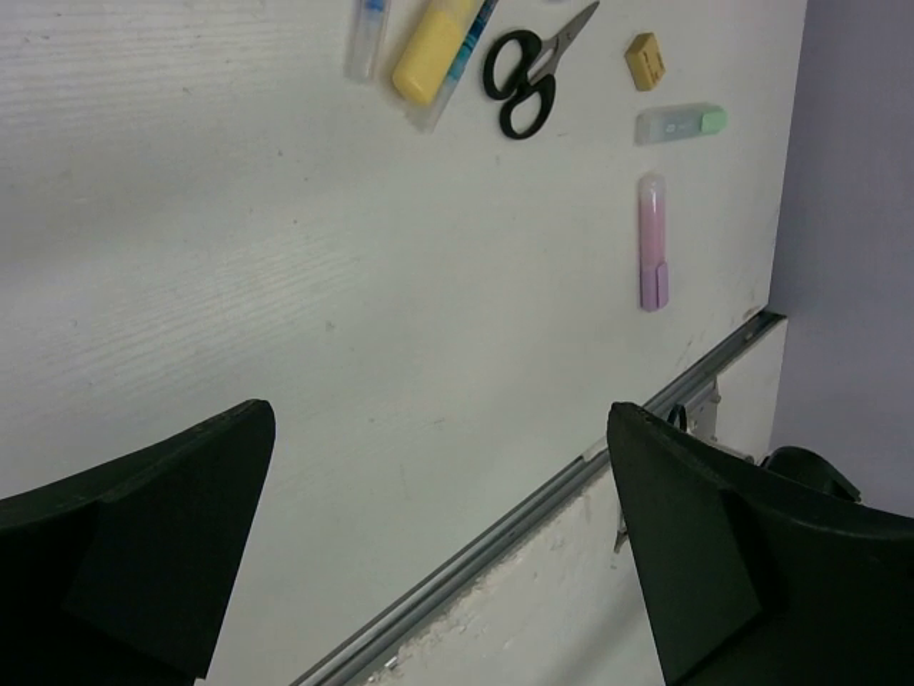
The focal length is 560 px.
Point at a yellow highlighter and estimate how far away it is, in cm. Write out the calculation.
Position in the image: (430, 53)
Opposite edges: (412, 35), (454, 56)
Size in the image = √((454 - 412)² + (56 - 35)²) = 47 px
Actual size ≈ 2.3 cm
Distance from the camera = focal length × actual size / size in the image = 560 × 2.3 / 47 = 27.4 cm
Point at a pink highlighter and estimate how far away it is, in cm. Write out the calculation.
Position in the image: (651, 186)
Opposite edges: (652, 173), (654, 310)
Size in the image = √((654 - 652)² + (310 - 173)²) = 137 px
Actual size ≈ 11.6 cm
Distance from the camera = focal length × actual size / size in the image = 560 × 11.6 / 137 = 47.4 cm
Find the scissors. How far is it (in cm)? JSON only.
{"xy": [521, 86], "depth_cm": 32.6}
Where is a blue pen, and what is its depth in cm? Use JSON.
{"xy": [430, 115], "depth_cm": 29.3}
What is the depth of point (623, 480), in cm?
13.6
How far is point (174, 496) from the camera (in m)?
0.099
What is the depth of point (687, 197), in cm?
49.9
